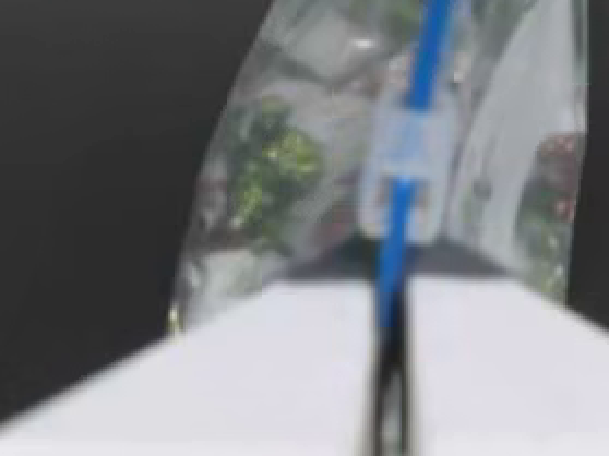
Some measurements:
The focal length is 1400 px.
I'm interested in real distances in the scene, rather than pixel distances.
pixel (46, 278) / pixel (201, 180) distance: 1.5 inches
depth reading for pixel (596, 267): 11.8 inches
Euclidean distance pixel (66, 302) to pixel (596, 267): 4.4 inches
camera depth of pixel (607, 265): 11.8 inches
